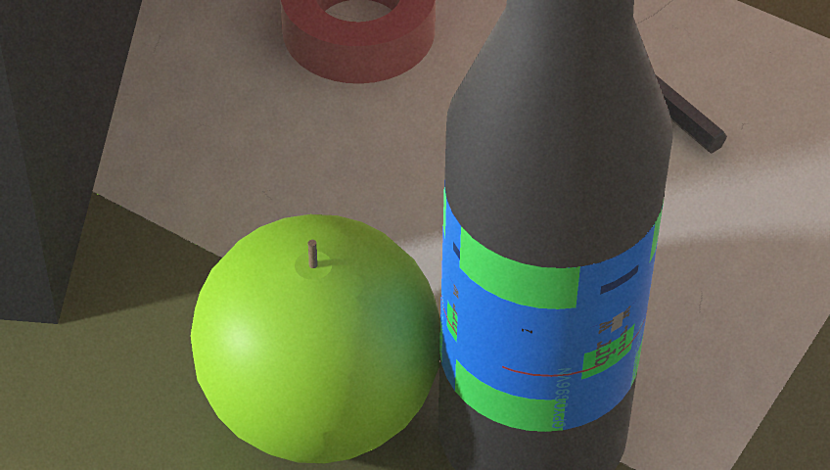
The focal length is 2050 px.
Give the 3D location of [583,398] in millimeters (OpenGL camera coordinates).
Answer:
(49, -47, -588)

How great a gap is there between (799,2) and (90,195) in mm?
276

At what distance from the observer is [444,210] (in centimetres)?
56.3

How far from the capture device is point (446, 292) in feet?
1.91

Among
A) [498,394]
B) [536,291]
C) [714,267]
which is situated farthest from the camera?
[714,267]

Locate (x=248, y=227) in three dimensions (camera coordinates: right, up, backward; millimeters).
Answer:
(-57, 3, -700)

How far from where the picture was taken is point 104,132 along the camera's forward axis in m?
0.72

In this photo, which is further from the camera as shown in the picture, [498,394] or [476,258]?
[498,394]

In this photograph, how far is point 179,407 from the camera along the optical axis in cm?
65.1

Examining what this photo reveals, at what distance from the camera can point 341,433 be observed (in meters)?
0.60

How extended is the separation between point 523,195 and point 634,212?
0.03m

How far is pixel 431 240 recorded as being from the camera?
0.70m

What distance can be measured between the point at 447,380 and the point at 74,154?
15.7cm

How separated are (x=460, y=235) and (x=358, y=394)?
2.67 inches

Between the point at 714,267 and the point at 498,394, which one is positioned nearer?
the point at 498,394

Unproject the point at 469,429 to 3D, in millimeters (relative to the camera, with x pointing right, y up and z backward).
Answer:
(16, -58, -612)

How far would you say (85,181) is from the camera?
27.47 inches

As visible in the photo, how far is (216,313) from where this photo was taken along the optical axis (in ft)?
1.98

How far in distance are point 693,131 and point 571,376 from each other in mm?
172

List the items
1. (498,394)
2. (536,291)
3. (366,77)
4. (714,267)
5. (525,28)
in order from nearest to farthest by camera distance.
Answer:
(525,28), (536,291), (498,394), (714,267), (366,77)

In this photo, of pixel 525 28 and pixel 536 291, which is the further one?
pixel 536 291

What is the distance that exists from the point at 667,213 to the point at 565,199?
0.19 metres

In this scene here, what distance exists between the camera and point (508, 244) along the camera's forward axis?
0.54m
